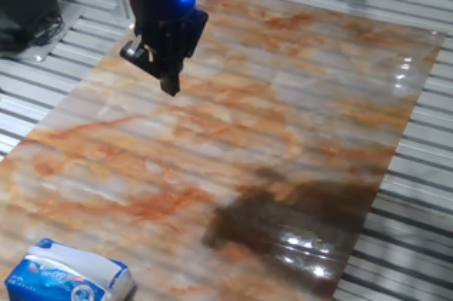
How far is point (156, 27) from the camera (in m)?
0.742
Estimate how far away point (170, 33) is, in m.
0.754
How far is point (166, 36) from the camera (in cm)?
75.1
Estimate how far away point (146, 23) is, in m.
0.730
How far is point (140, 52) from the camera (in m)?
0.753
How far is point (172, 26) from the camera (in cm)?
76.2
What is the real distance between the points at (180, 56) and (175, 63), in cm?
1.4
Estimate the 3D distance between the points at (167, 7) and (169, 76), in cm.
11.6
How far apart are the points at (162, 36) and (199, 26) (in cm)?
6.6
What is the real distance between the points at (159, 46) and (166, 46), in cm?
0.8
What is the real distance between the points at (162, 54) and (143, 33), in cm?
4.9
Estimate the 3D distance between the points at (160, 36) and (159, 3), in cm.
5.5
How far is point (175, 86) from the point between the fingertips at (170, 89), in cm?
0.8
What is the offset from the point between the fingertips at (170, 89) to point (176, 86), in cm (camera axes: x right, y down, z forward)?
0.8, -0.3, -0.6
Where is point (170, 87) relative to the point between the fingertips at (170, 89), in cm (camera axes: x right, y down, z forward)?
0.3, 0.2, -1.9
